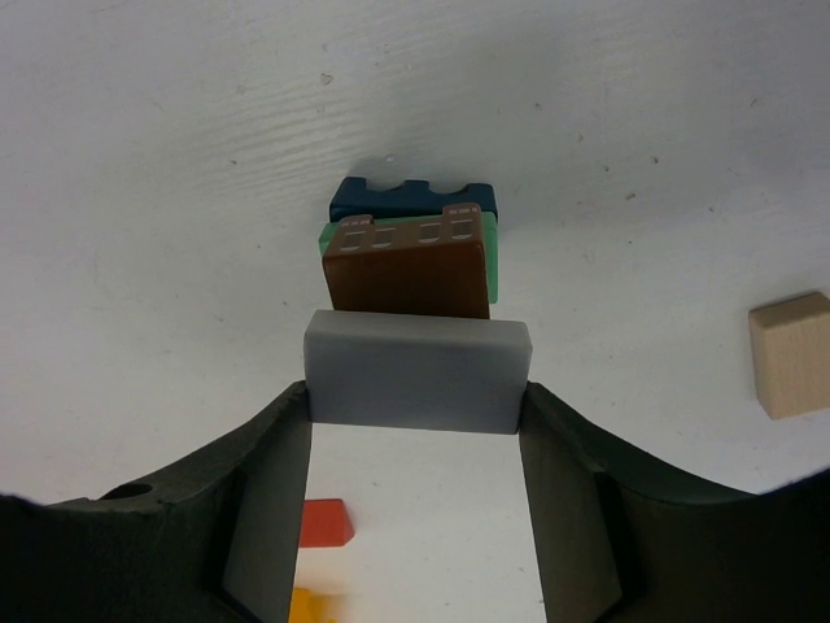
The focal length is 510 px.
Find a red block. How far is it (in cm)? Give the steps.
Location: (327, 525)
Opposite edges: (327, 500), (327, 547)
Size in pixels = 547 − 500 = 47 px
Real size ≈ 2.9 cm
Depth = focal length × real size / size in pixels = 510 × 2.9 / 47 = 31.5 cm
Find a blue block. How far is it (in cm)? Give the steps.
Location: (410, 200)
Opposite edges: (332, 199), (494, 195)
Size in pixels = √((494 − 332)² + (199 − 195)²) = 162 px
Real size ≈ 6.1 cm
Depth = focal length × real size / size in pixels = 510 × 6.1 / 162 = 19.2 cm
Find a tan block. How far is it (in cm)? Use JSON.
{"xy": [791, 330], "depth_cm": 22.0}
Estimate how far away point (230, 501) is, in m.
0.076
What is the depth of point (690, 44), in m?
0.171
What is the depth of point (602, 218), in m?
0.208
